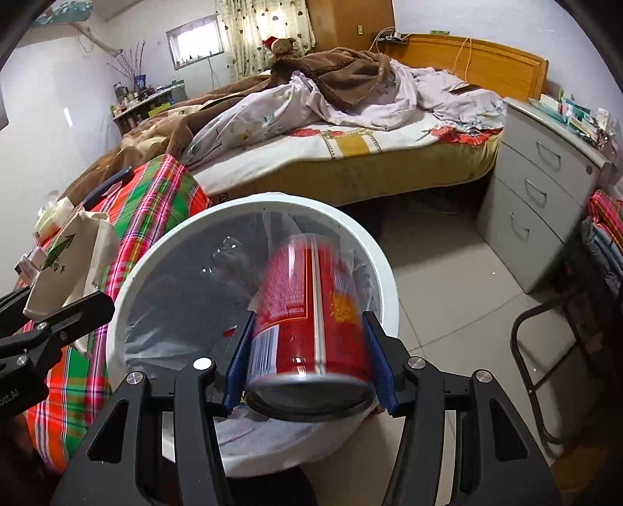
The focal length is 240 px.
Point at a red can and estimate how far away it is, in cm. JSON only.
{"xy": [311, 323], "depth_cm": 9.2}
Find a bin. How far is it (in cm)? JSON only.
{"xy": [374, 248], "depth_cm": 17.1}
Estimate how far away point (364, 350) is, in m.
0.093
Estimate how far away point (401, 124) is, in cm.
64.9
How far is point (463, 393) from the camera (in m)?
0.061
